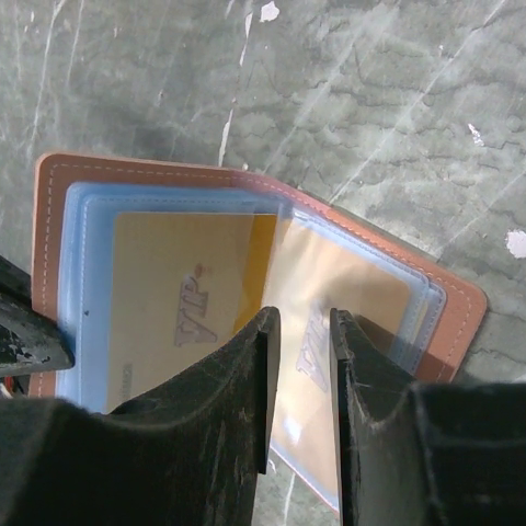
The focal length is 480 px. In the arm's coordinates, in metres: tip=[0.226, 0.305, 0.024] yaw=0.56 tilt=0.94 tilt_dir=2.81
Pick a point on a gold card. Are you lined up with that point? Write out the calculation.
Gold card: pixel (322, 279)
Spot straight below the gripper: (340, 308)
Error right in the image ~ -0.004 m
Error up in the image ~ 0.010 m
Image right, in the arm's axes = (cos(yaw), sin(yaw)) = (cos(0.56), sin(0.56)) = (0.847, 0.531)
Image up, in the arm's axes = (-sin(yaw), cos(yaw)) = (-0.531, 0.847)
Move = error right * image right + error up * image up = -0.004 * (0.847, 0.531) + 0.010 * (-0.531, 0.847) = (-0.009, 0.006) m
New position = tip + move = (0.226, 0.305) + (-0.009, 0.006) = (0.217, 0.311) m
Length of the move = sqrt((-0.009)**2 + 0.006**2) = 0.011 m
Lined up (within 0.02 m)? 0.011 < 0.02, so yes
